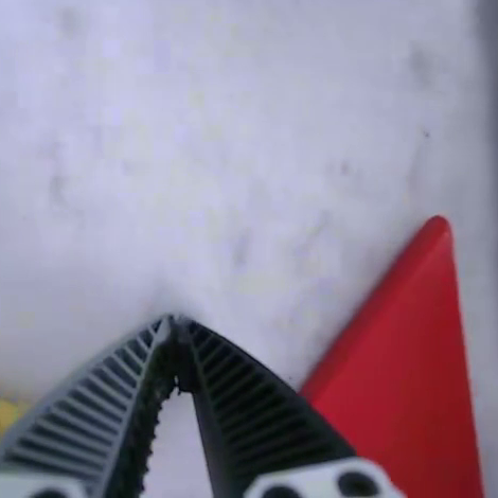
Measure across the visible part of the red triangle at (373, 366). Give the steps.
Physical size ≈ 3.4 cm
Opposite edges: (313, 374), (465, 356)
Size in the image = sqrt((465 - 313)^2 + (374 - 356)^2) = 153 px
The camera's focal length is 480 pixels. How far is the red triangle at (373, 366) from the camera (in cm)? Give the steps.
Depth = focal length * physical size / size in the image = 480 * 3.4 / 153 = 10.7 cm
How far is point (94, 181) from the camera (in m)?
0.107
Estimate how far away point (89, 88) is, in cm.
10.3
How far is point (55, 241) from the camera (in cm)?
11.0
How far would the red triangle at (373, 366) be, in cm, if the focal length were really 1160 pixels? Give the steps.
Depth = focal length * physical size / size in the image = 1160 * 3.4 / 153 = 25.8 cm
